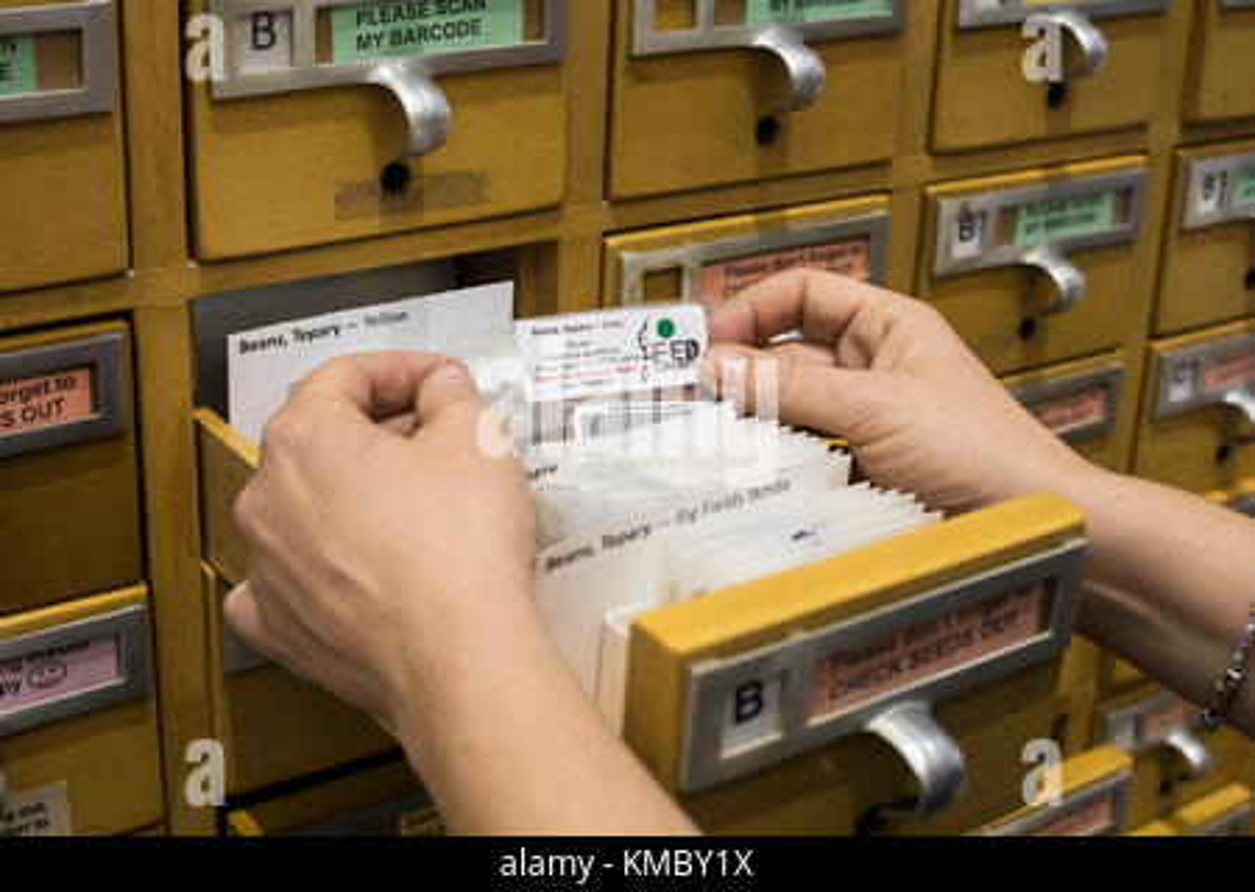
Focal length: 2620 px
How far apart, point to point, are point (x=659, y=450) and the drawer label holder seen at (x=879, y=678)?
Point (x=659, y=450) and the drawer label holder seen at (x=879, y=678) are 4.7 inches apart.
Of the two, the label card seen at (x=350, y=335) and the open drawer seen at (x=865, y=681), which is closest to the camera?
Depth-wise, of the label card seen at (x=350, y=335) and the open drawer seen at (x=865, y=681), the nearer is the open drawer.
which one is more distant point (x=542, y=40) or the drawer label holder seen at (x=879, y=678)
Between point (x=542, y=40) and the drawer label holder seen at (x=879, y=678), the more distant from the lens is point (x=542, y=40).
